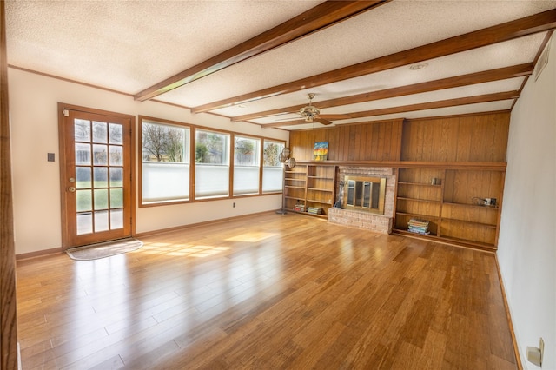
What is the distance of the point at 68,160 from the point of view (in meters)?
3.82

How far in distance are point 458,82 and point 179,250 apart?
4.61 metres

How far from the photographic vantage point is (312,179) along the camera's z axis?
7.59 m

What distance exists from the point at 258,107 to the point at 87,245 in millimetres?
3881

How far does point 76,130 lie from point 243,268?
11.1ft

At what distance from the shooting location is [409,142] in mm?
5672

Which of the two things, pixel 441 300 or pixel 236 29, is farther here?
pixel 441 300

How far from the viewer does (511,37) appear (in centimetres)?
201

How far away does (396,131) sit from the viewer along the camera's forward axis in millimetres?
5703

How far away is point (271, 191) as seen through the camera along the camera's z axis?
770 cm

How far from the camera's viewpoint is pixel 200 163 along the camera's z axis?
5645 mm

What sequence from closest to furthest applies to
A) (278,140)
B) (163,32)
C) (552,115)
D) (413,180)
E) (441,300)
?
1. (552,115)
2. (163,32)
3. (441,300)
4. (413,180)
5. (278,140)

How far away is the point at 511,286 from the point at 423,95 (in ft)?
9.21

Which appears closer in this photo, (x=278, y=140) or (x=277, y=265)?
(x=277, y=265)

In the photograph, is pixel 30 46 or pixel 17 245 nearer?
pixel 30 46

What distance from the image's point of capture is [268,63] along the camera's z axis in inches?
116

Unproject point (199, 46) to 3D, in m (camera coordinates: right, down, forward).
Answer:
(-0.81, -1.43, 2.56)

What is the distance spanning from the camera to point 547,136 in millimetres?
1896

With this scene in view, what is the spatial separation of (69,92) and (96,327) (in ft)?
11.4

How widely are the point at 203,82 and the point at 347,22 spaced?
2.29 metres

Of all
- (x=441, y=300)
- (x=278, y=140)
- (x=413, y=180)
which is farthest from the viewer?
(x=278, y=140)

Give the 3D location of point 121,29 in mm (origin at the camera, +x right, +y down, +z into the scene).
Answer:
(-1445, -1437, 2283)

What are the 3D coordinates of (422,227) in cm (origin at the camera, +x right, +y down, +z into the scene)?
(311, 92, 533)
